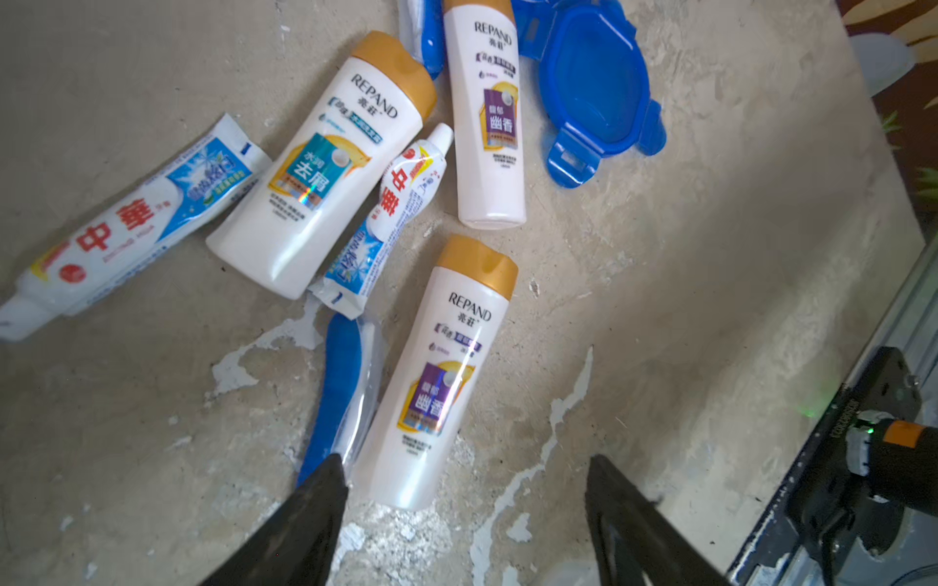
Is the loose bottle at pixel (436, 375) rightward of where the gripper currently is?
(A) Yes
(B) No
(B)
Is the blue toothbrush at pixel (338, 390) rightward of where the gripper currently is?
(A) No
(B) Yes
(A)
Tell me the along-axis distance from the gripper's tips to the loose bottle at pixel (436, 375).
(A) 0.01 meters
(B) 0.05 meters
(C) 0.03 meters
(B)
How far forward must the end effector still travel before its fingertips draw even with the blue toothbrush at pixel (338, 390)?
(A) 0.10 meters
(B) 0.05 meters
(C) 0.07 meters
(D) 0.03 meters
(B)
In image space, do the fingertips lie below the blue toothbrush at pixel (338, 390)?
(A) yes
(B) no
(A)
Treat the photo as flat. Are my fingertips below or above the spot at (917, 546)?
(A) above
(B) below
(A)
